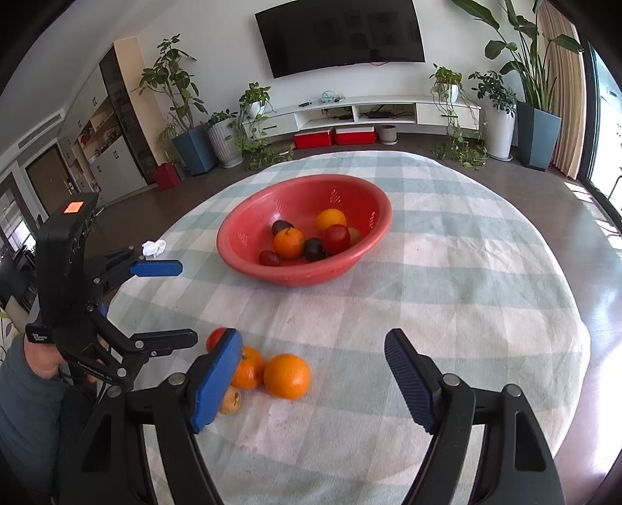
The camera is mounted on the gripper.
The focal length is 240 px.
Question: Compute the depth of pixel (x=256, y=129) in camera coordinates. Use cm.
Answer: 181.5 cm

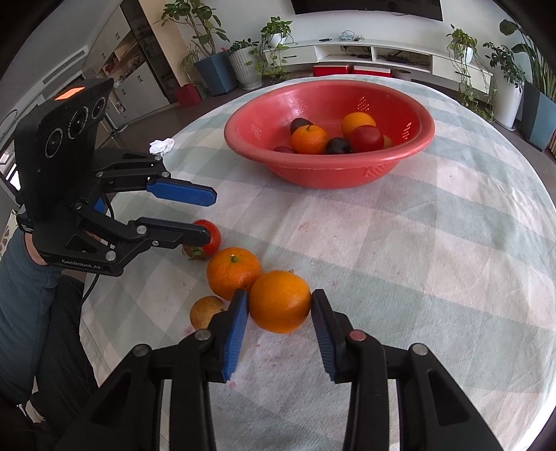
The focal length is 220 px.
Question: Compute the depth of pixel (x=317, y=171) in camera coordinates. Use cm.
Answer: 14.1 cm

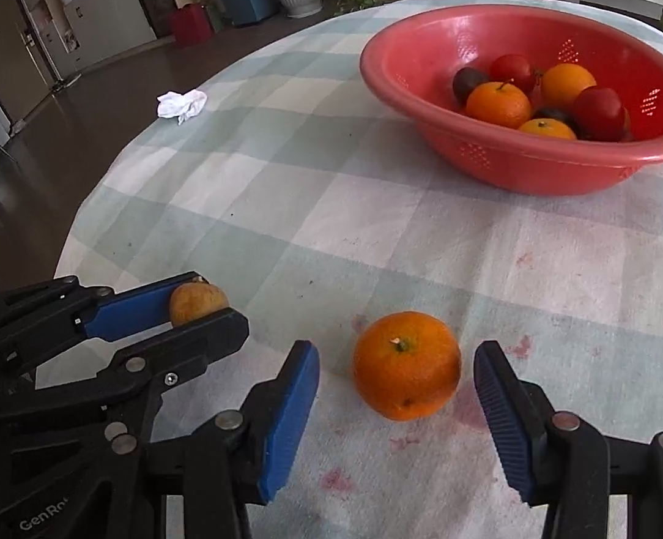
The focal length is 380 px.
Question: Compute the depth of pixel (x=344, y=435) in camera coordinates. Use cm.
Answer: 13.1 cm

